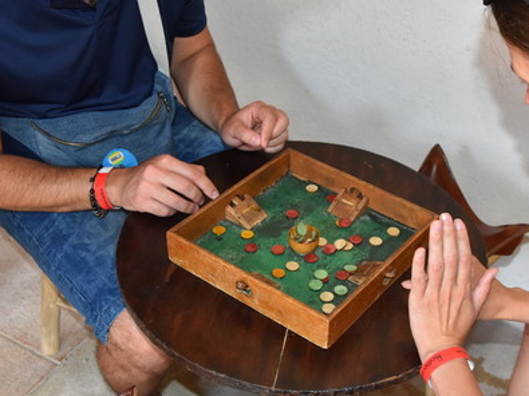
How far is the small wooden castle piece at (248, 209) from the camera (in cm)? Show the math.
Endpoints: (232, 198), (256, 226)
Actual span ≈ 8.2 cm
Span in the image = √((256 - 232)² + (226 - 198)²) = 37 px
Focal length ≈ 770 px
Distance from the camera = focal length × actual span / span in the image = 770 × 8.2 / 37 = 170.6 cm
